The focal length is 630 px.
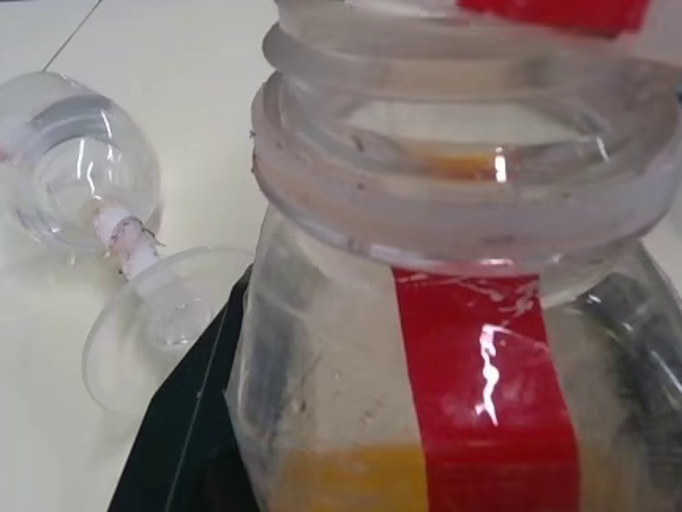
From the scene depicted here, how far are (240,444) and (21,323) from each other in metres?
0.24

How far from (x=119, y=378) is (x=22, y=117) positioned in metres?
0.16

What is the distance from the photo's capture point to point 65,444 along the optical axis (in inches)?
8.86

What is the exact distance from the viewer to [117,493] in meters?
0.06

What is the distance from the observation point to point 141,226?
0.28 m

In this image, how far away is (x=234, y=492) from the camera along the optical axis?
64 millimetres

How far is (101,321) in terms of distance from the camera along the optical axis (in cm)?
26.0

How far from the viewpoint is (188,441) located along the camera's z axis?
64mm

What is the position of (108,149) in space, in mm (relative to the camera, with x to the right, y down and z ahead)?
(-115, -53, 314)

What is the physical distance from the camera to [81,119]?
32.0cm

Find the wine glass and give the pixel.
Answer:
(101,231)

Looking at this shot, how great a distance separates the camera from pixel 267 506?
6.5 cm

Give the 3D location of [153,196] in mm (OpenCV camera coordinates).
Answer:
(-91, -29, 309)

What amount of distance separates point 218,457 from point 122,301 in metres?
0.22

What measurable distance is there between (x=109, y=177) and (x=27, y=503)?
5.95 inches
